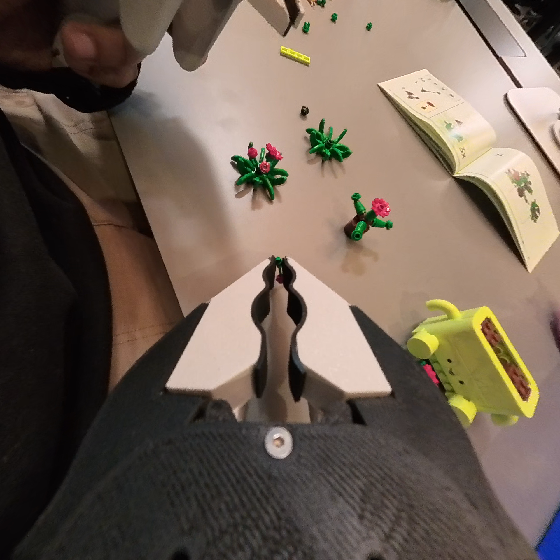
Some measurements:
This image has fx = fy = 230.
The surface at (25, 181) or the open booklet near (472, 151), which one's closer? The surface at (25, 181).
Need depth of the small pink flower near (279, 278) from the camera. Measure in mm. Roughly 130 mm.
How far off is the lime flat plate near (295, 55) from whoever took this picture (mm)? Roughly 240 mm.
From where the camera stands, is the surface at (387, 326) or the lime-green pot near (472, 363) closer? The lime-green pot near (472, 363).
